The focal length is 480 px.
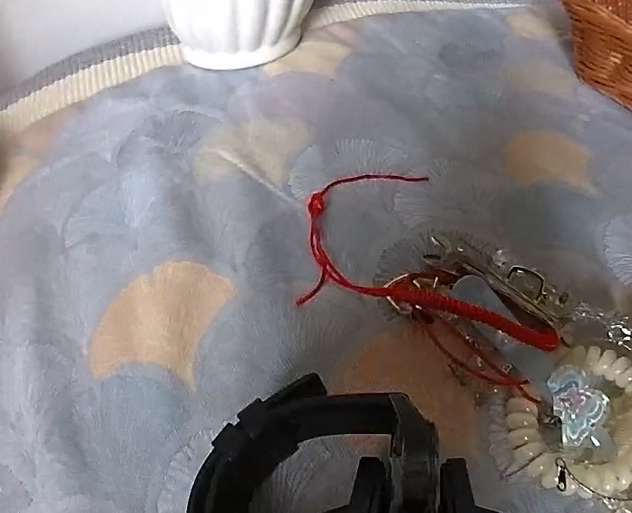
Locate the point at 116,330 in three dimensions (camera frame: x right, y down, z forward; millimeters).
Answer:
(-73, 23, 160)

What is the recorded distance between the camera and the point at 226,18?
235mm

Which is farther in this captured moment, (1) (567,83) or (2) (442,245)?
(1) (567,83)

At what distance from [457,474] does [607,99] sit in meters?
0.29

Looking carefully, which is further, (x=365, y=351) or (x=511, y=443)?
(x=365, y=351)

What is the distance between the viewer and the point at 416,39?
11.53 inches

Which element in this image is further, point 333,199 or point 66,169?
point 66,169

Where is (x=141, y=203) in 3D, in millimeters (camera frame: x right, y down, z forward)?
(-77, -25, 200)

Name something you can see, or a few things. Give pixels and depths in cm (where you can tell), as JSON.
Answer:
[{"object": "thin red braided cord", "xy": [427, 298]}, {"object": "matte black watch", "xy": [303, 460], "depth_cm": 13.0}]

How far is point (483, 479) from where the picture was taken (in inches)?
4.85

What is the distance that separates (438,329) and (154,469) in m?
0.10

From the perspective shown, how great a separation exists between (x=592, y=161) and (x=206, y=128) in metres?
0.20

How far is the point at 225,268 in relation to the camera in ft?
0.58

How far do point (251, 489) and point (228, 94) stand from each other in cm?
20.3

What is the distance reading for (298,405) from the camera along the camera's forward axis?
0.12 m

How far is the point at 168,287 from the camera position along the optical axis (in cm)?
17.1

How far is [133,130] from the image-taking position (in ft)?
0.77

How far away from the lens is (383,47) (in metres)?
0.28
